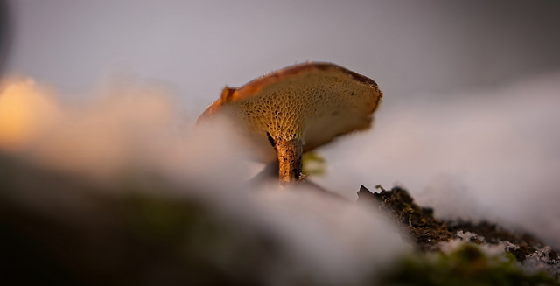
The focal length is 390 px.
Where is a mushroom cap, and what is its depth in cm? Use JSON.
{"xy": [302, 104], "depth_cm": 7.3}
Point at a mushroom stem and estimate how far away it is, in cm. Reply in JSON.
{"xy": [289, 160], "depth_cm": 7.5}
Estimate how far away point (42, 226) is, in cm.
3.4
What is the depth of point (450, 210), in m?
0.08
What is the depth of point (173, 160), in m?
0.04
